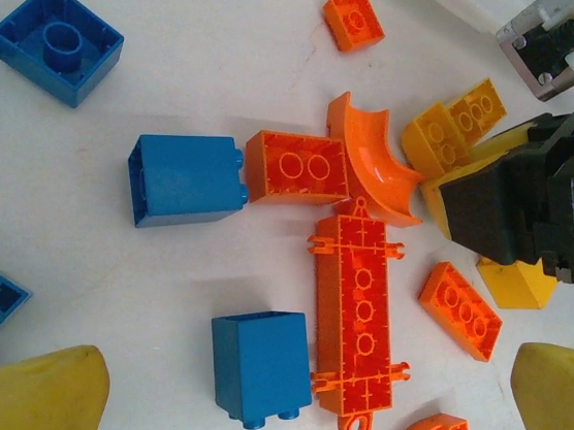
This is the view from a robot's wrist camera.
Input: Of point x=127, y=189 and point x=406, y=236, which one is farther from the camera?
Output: Probably point x=406, y=236.
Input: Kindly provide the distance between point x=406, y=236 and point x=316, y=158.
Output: Close to 8.8 cm.
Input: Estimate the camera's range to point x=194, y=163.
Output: I'd say 16.3 cm.
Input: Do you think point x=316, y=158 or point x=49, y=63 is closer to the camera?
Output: Point x=49, y=63, it seems.
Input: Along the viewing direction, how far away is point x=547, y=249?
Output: About 18.5 cm from the camera.
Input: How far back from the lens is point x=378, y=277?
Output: 21.2 cm, roughly.
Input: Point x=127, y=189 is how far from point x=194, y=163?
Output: Looks like 3.8 cm.
